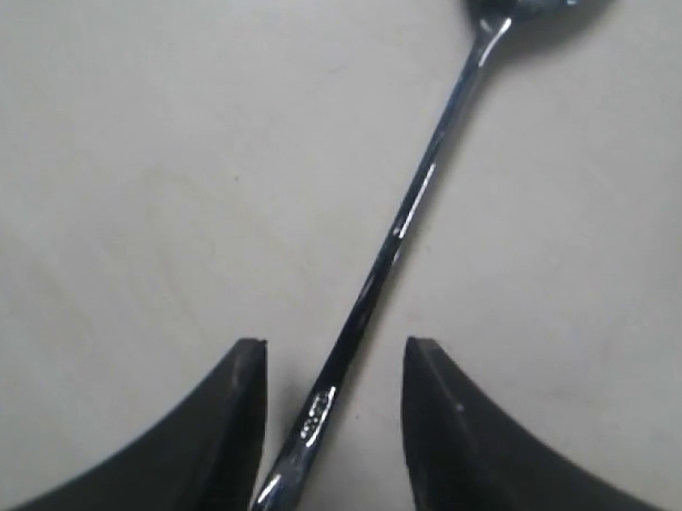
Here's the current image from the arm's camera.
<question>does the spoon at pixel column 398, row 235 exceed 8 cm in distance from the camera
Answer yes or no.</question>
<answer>Yes</answer>
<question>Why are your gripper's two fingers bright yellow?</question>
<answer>They aren't yellow; they're black.</answer>
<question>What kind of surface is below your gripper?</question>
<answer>A plain, pale greyish surface</answer>
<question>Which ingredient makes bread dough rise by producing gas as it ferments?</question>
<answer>Yeast</answer>
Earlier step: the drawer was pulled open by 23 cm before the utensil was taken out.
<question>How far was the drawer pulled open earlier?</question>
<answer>23 cm</answer>
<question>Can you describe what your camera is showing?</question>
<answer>A shiny, dark metallic utensil that looks like a spoon lies diagonally on a pale surface, with its handle running between my two black gripper fingers.</answer>
